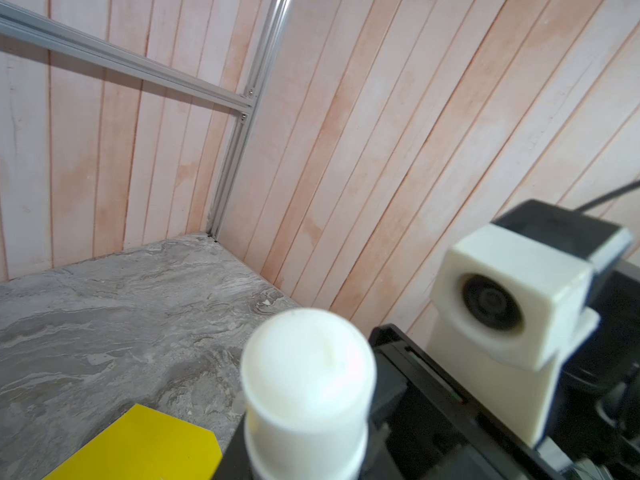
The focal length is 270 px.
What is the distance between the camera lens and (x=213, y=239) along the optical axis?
807mm

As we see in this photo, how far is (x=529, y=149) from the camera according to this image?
0.57 metres

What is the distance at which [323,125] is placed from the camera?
2.310 feet

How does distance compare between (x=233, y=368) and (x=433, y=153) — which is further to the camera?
(x=433, y=153)

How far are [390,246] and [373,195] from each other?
13.0 cm

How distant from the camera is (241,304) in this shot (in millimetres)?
636

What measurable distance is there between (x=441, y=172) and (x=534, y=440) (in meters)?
0.61

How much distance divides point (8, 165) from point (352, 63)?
674mm

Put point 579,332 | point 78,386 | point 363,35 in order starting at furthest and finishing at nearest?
point 363,35 > point 78,386 > point 579,332

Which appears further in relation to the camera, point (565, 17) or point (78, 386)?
point (565, 17)

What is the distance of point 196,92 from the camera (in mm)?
552

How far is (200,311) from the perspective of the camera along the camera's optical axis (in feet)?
1.85

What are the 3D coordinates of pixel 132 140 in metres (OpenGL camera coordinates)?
(-0.384, 0.190, -0.529)

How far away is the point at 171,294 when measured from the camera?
0.56m

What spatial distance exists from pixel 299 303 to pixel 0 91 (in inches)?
28.16

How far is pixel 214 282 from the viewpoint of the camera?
656mm

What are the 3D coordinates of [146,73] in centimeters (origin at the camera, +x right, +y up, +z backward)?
(-30.0, 26.8, -45.1)

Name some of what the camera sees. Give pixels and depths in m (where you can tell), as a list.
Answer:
- envelope (142, 449): 0.075 m
- glue stick (306, 373)
